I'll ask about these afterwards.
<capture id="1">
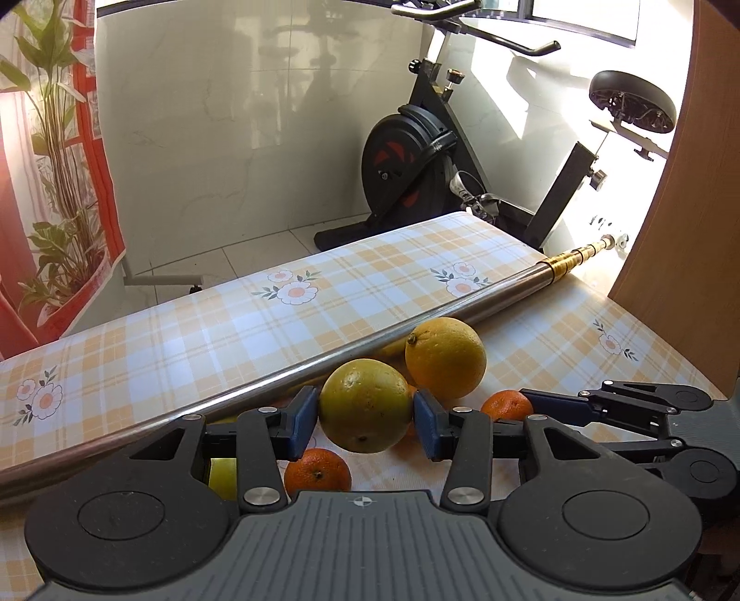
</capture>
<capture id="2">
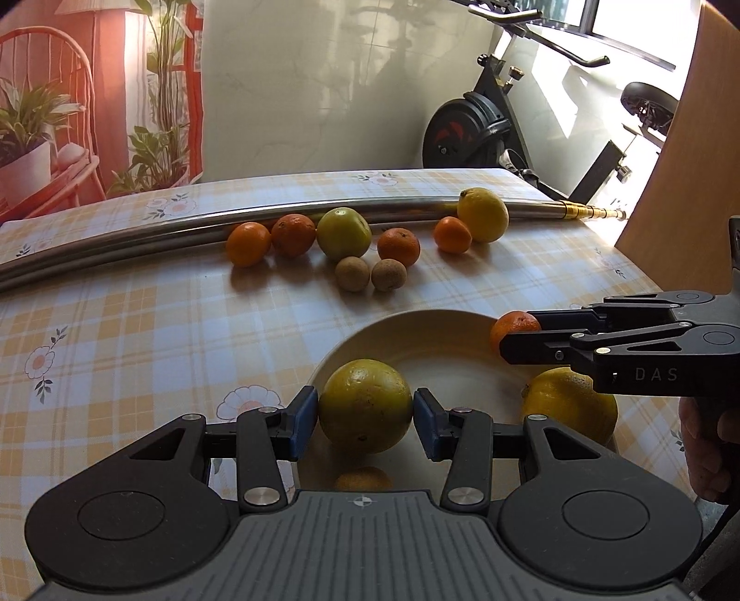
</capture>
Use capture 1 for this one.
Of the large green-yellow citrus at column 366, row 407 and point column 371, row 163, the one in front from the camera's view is the large green-yellow citrus at column 366, row 407.
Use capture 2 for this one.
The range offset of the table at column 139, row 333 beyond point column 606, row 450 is 5.6 inches.
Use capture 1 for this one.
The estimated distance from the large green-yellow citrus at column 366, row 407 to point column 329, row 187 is 55.6 inches.
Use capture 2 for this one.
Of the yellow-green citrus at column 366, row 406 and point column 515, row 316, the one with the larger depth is point column 515, row 316.
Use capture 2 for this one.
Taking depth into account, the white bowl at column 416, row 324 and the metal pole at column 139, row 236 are 9.6 inches apart.
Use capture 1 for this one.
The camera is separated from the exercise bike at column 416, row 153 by 40.7 inches.
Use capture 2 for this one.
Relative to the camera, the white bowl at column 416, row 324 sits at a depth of 8.8 inches.
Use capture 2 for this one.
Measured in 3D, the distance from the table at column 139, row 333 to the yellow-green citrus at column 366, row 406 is 7.0 inches.
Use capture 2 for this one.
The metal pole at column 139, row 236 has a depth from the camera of 10.0 inches.
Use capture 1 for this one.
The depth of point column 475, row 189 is 29.5 inches.
